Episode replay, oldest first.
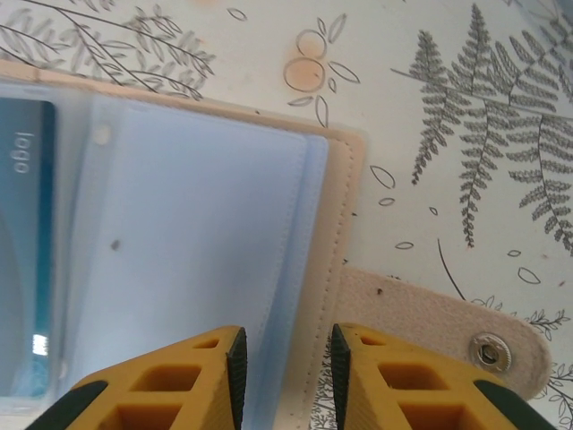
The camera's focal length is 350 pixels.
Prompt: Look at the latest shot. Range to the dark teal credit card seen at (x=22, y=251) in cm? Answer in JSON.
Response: {"value_cm": 10.5}

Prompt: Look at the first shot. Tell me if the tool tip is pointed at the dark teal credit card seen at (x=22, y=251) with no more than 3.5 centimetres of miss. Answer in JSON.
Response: {"value": false}

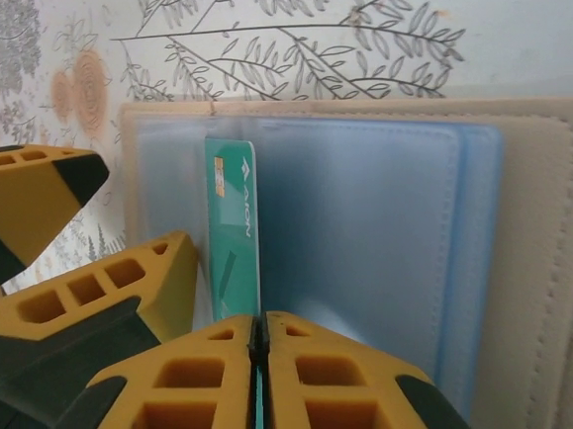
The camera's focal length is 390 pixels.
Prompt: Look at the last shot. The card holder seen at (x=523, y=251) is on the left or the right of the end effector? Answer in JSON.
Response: {"value": "right"}

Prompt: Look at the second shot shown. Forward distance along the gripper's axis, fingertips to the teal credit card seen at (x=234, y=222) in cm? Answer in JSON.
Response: {"value_cm": 2.1}

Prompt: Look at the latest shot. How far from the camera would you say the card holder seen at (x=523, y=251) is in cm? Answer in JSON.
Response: {"value_cm": 7.5}

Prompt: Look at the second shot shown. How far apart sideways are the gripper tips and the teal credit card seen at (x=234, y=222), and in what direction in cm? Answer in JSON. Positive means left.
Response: {"left_cm": 0.7}

